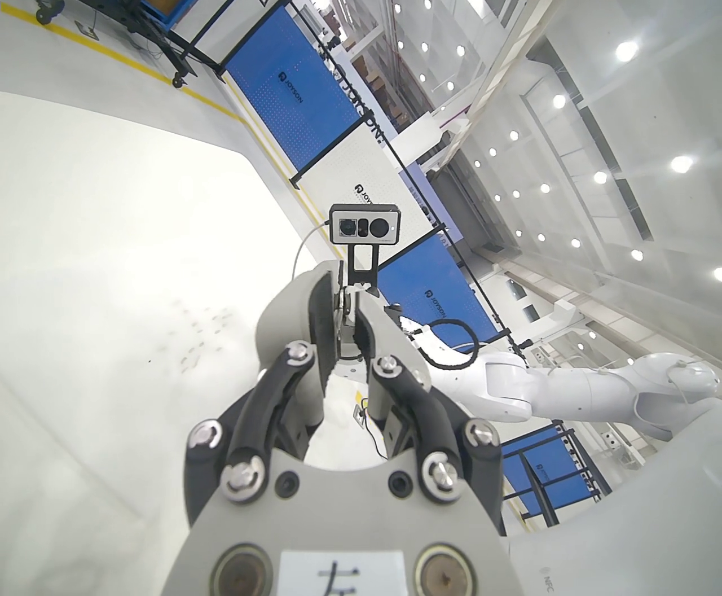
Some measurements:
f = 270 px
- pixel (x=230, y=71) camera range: 2884 millimeters
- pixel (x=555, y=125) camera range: 4460 millimeters
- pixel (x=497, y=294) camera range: 6705 millimeters
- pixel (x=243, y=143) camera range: 2547 millimeters
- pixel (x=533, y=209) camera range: 6070 millimeters
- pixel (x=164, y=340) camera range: 264 millimeters
